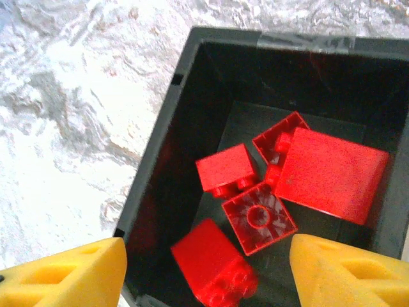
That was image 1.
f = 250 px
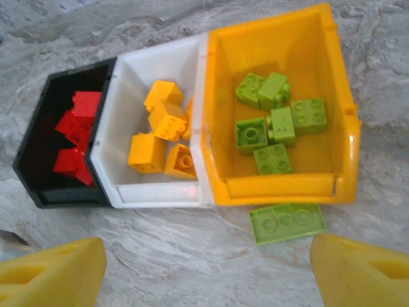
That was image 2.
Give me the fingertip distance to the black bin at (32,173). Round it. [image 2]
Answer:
It measures 12 inches.
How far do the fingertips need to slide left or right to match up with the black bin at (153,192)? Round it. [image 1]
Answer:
Approximately 1 inch to the left.
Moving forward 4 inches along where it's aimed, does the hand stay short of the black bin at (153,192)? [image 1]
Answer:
no
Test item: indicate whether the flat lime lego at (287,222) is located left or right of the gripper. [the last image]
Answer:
Hmm, right.
